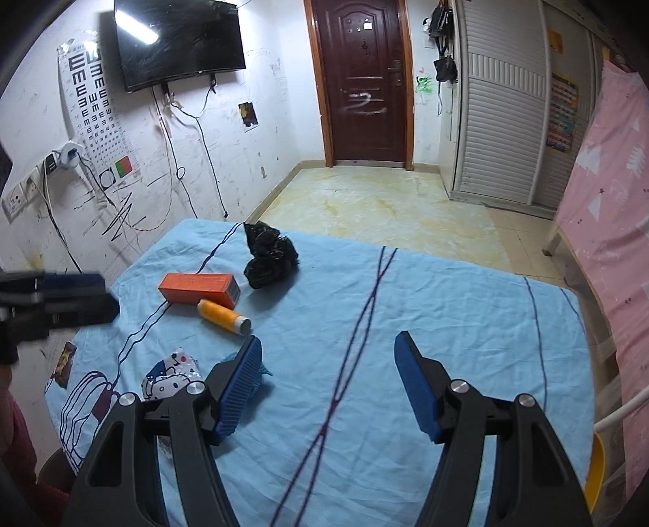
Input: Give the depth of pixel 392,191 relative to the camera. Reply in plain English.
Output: About 77.1 inches from the camera.
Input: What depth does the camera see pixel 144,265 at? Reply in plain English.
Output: Its depth is about 11.3 inches.
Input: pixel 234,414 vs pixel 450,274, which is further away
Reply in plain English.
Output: I'd go with pixel 450,274.
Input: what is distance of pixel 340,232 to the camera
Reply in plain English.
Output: 62.9 inches or so.
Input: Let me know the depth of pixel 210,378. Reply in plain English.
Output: The depth is 3.2 inches.
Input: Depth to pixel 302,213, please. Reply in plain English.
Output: Around 71.3 inches.
